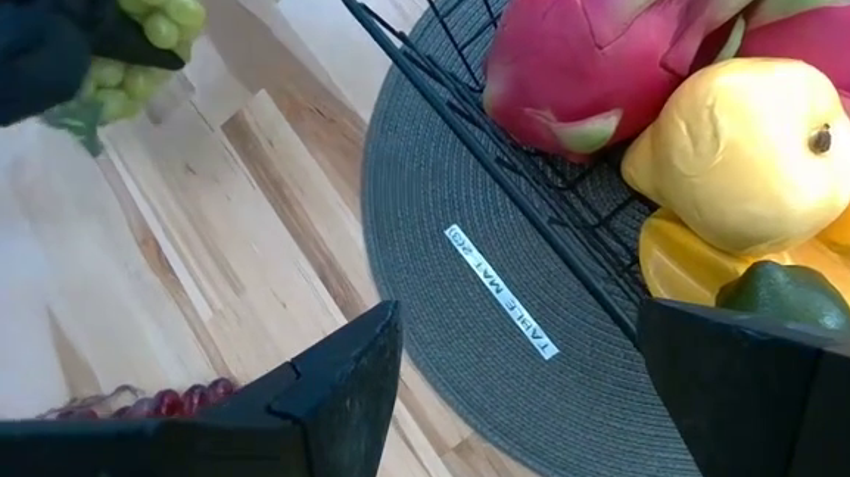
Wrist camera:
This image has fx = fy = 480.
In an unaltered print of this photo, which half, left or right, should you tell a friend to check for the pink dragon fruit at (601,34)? Right.
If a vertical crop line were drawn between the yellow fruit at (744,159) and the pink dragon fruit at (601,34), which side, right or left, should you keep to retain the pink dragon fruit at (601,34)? Left.
